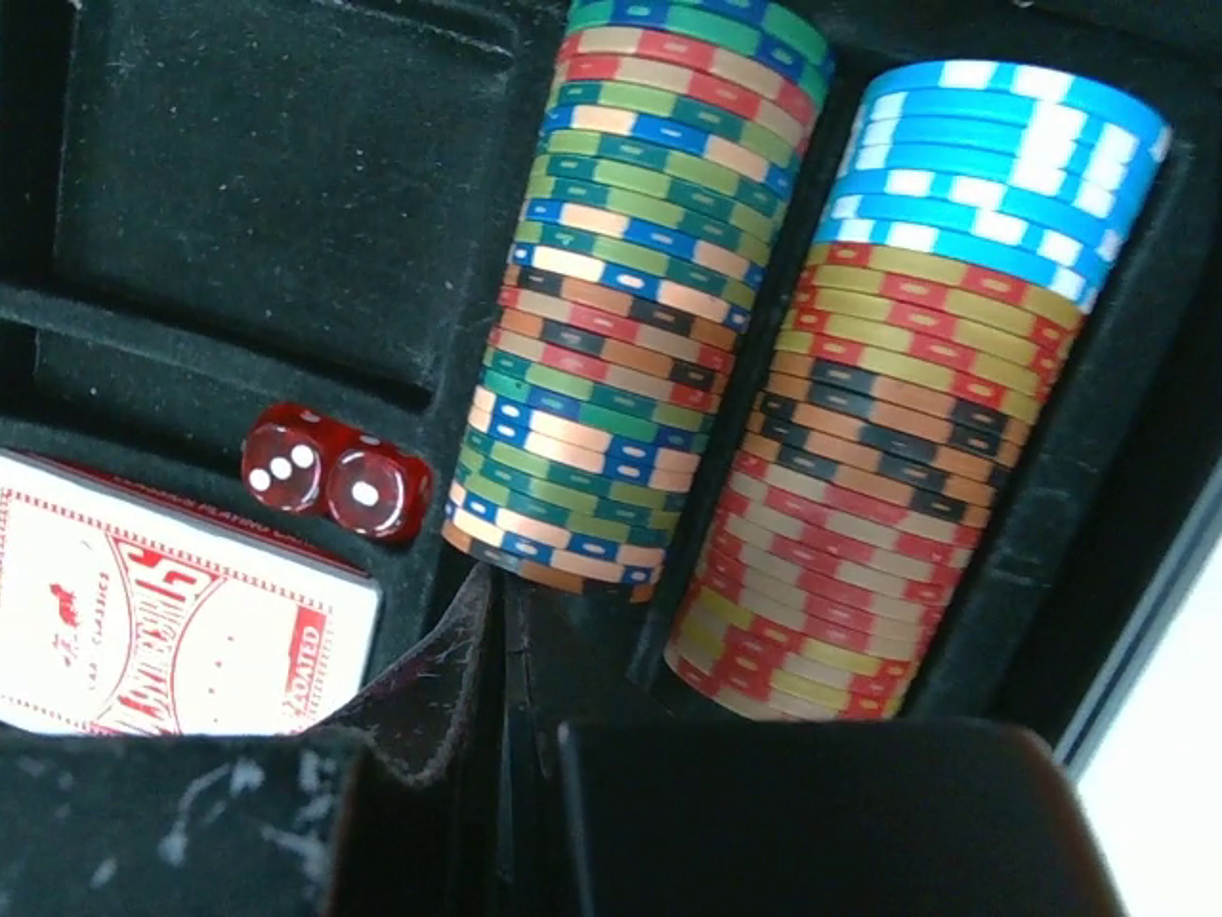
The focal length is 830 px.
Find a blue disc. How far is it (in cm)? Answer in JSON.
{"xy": [946, 243], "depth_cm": 10.8}
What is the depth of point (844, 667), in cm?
12.5
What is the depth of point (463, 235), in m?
0.158
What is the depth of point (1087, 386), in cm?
11.8
